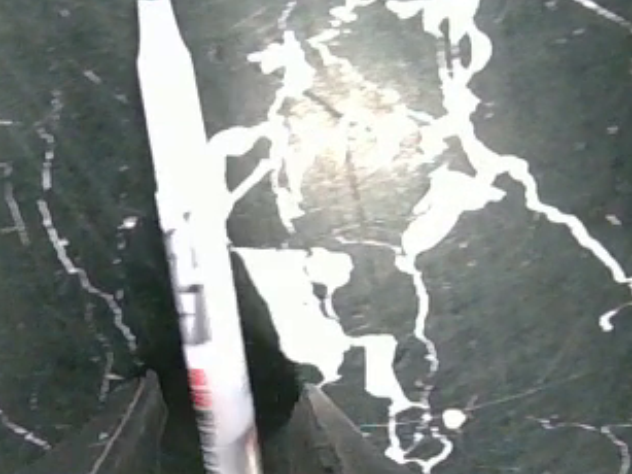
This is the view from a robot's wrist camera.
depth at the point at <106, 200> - 13.2 cm.
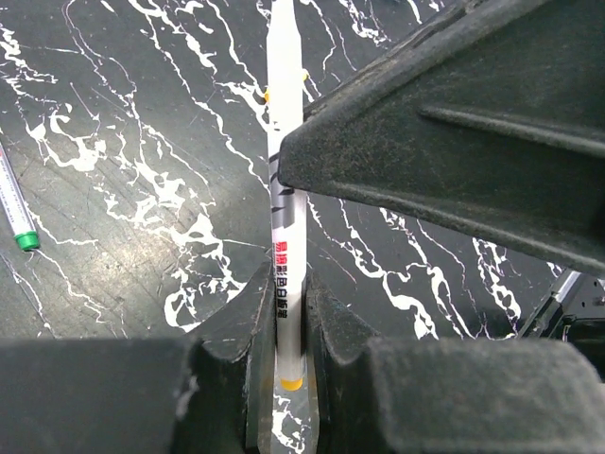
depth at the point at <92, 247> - 21.8 cm.
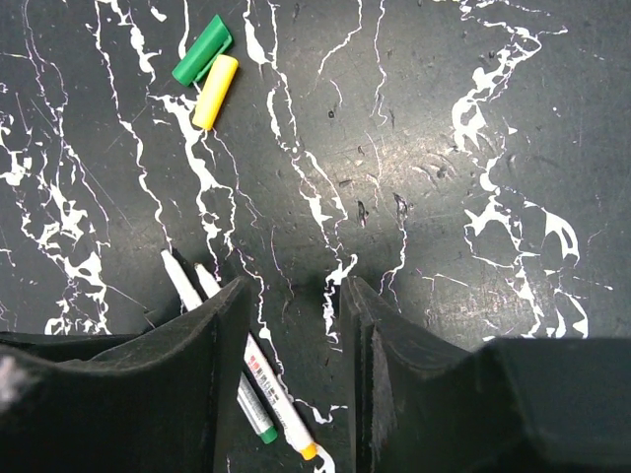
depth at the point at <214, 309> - 10.3 cm.
